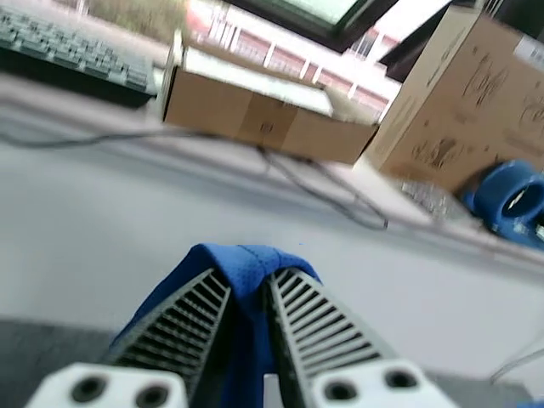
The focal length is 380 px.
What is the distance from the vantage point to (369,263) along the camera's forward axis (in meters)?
0.46

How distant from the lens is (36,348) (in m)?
0.39

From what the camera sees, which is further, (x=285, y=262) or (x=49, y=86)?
(x=49, y=86)

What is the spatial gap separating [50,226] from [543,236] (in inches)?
23.01

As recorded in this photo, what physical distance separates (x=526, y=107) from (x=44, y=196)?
50.3 cm

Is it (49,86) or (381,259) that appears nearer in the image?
(49,86)

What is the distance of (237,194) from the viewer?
0.38 m

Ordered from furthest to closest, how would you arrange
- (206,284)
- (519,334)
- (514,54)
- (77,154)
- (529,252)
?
(519,334)
(529,252)
(514,54)
(77,154)
(206,284)

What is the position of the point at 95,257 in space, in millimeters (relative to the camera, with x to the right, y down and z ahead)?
(-179, 55, 391)

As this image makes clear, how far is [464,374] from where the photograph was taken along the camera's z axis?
0.62 metres

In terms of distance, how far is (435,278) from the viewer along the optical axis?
49.2 centimetres

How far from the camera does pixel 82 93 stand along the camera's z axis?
12.40 inches

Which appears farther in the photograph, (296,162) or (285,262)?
(296,162)

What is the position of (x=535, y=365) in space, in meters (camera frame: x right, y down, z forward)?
(0.442, 0.270, 0.641)

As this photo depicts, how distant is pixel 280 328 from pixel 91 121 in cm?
27.6

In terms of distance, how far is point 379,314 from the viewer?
507 mm

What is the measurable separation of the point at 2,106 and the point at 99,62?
8.2 centimetres

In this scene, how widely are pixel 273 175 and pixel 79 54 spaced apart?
0.19 m

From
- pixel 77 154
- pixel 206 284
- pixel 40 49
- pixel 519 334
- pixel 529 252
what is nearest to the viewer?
pixel 206 284

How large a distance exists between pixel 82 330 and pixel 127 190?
0.18 m

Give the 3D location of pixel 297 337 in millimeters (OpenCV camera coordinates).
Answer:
(6, 31, 91)

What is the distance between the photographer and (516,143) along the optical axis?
449 millimetres

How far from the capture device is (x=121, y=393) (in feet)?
0.23
